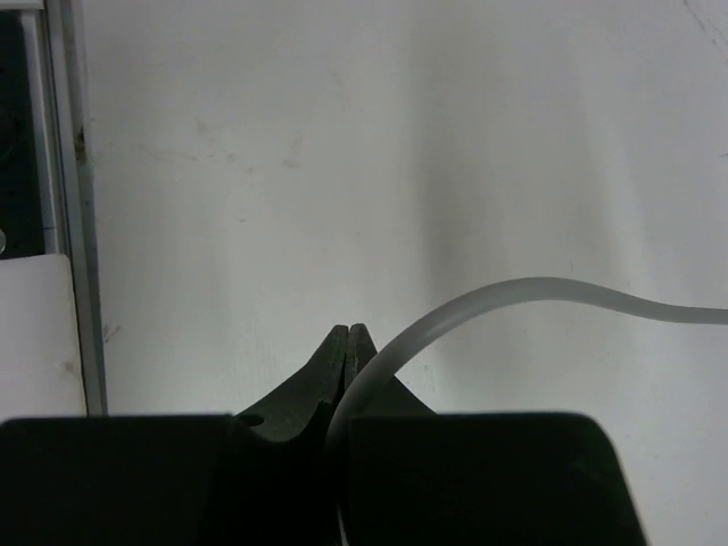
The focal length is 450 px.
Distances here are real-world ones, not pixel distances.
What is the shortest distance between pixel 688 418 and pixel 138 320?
0.525 metres

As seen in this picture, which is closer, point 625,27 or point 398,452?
point 398,452

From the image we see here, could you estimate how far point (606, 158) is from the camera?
1.484 ft

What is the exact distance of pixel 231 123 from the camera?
38.8cm

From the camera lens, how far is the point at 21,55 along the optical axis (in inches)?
14.14

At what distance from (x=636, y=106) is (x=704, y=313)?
0.742 feet

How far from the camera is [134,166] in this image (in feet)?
1.218

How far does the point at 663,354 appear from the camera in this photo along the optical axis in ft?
1.462

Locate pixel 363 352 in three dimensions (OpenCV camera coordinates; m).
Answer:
(-0.001, 0.019, 0.115)

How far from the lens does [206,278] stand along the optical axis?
0.374m

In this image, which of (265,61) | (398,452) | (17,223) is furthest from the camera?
(265,61)

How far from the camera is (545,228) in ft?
1.421

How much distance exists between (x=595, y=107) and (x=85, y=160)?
47.9 centimetres

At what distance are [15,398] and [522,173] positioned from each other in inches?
18.52

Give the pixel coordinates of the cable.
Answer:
[512,290]

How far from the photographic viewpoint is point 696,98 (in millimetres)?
479

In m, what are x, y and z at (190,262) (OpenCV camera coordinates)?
(-0.146, -0.012, 0.373)

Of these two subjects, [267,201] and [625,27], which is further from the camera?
[625,27]
